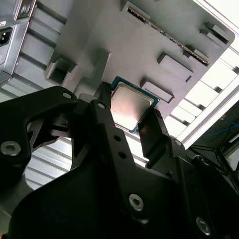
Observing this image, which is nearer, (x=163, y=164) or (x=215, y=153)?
(x=163, y=164)

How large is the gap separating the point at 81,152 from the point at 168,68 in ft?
0.771

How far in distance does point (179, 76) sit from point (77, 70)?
159 mm

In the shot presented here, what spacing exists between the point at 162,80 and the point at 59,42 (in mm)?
169

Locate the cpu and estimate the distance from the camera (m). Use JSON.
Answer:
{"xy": [130, 104], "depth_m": 0.154}

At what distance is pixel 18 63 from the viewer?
0.312 m

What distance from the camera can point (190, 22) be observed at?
272 millimetres

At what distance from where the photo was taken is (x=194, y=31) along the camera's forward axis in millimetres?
278

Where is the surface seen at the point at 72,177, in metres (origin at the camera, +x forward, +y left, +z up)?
(0.069, 0.016, -0.020)

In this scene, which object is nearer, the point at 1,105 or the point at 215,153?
the point at 1,105

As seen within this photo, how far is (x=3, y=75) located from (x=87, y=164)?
29.3cm

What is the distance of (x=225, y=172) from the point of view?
3.846ft

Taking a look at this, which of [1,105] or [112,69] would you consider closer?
[1,105]

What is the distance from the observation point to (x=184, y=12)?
0.266 m

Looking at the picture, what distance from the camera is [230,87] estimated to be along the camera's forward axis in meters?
0.329

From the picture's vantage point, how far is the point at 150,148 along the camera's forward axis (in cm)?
13.7

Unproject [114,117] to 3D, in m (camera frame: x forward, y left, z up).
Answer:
(0.156, 0.004, 0.002)

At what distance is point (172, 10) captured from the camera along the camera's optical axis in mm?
265
